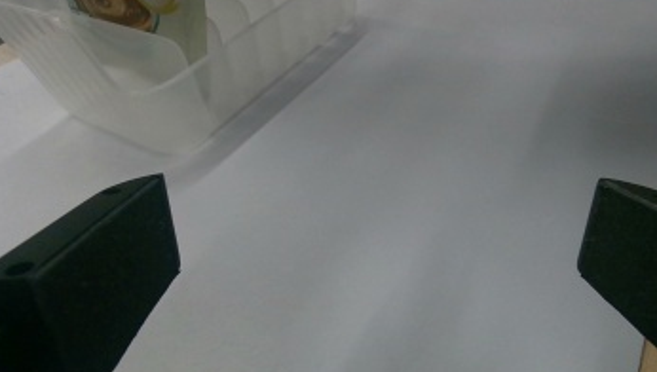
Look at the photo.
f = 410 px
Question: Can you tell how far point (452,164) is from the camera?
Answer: 22.2 centimetres

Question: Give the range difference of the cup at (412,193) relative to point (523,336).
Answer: Not in this picture

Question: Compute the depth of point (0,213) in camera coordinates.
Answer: 24.3 centimetres

